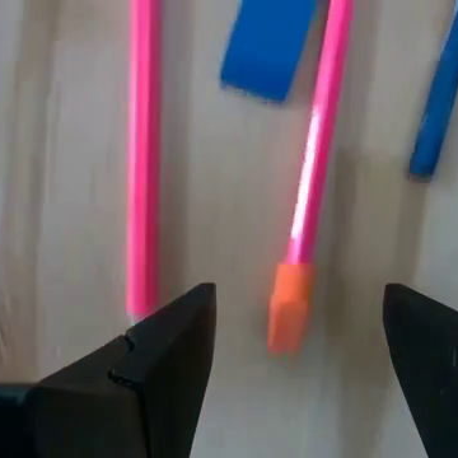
How far left or right should I steer the arm to line up with the blue crayon? Answer: Right by 1.7in.
Does the blue eraser sit on the left-hand side of the gripper in this picture? Answer: Yes.
The pink pencil within 0.92in of the fingers' ends? Answer: No.
How far does the hand have to reach forward to get level with the blue eraser? Answer: 1.4in.
How far is the blue crayon in front of your fingers, counting only the direction they point? Answer: 1.5in.
